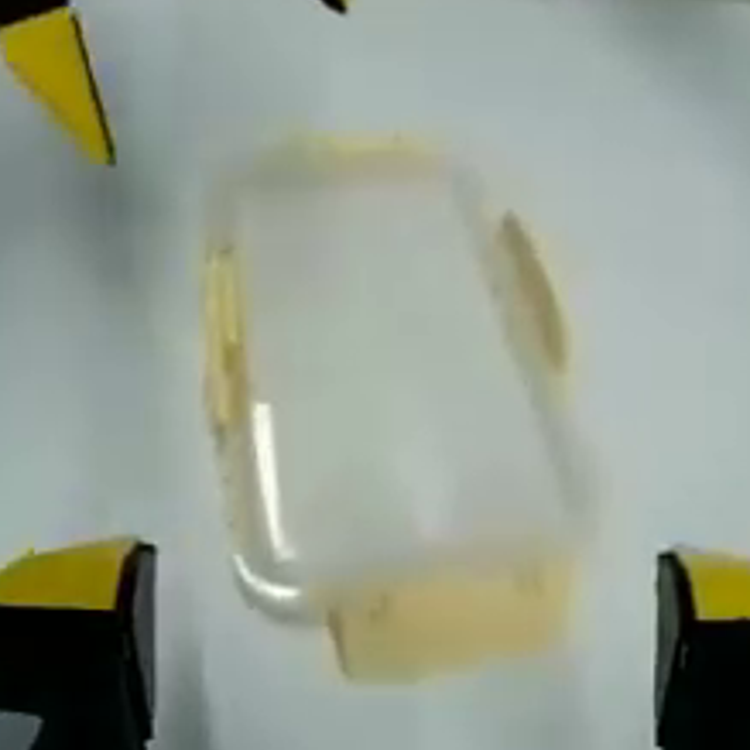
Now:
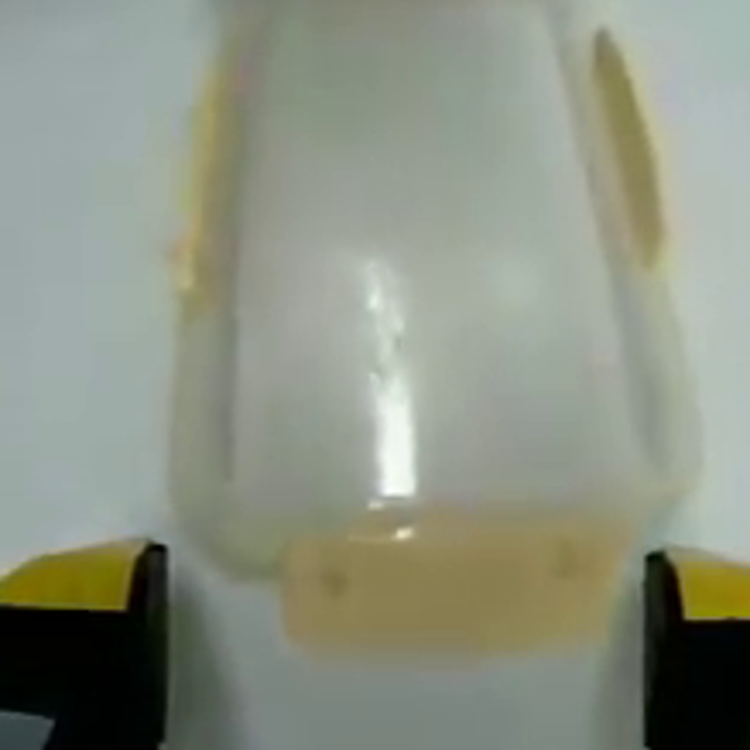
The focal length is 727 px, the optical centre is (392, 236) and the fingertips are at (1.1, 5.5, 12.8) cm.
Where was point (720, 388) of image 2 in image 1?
[617, 457]
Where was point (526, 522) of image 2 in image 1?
[486, 554]
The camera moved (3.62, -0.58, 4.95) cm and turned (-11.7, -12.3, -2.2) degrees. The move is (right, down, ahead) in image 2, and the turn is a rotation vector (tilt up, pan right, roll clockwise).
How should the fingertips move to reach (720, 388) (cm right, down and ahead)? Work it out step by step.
In image 1: (617, 457)
Lens distortion: too large to triangulate
Estimated depth: about 15.1 cm
Right of the camera: about 7.5 cm
Down from the camera: about 3.5 cm
From the fingertips = (right, down, depth) - fingertips = (7.5, 3.5, 15.1) - (1.1, 5.5, 12.8) = (6.4, -2.0, 2.3) cm
If I closed now, would that point be between the fingertips? no
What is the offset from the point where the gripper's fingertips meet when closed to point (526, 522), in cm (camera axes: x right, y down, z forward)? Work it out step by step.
In image 1: (486, 554)
Lens distortion: too large to triangulate
Estimated depth: about 13.6 cm
Right of the camera: about 2.7 cm
Down from the camera: about 5.7 cm
From the fingertips = (right, down, depth) - fingertips = (2.7, 5.7, 13.6) - (1.1, 5.5, 12.8) = (1.6, 0.2, 0.8) cm
If I closed now, would that point be between the fingertips? maybe
